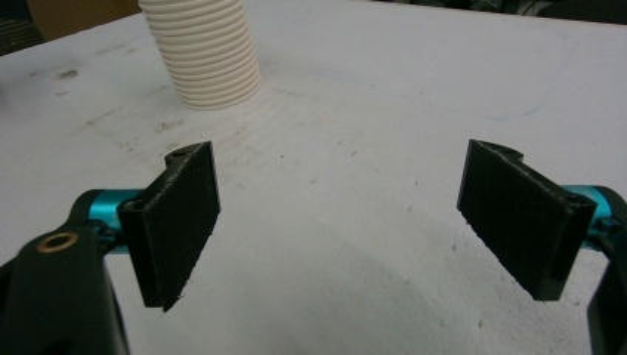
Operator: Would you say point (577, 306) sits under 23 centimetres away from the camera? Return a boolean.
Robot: True
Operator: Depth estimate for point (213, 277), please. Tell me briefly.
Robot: 14.1 centimetres.
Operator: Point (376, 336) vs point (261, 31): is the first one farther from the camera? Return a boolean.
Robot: False
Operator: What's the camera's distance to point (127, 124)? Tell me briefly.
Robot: I'd say 25.4 centimetres.
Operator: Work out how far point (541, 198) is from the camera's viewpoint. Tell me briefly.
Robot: Roughly 7.5 centimetres.
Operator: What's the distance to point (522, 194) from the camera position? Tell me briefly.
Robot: It's about 8.1 centimetres away.
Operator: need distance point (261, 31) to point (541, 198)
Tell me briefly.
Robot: The distance is about 38.2 centimetres.
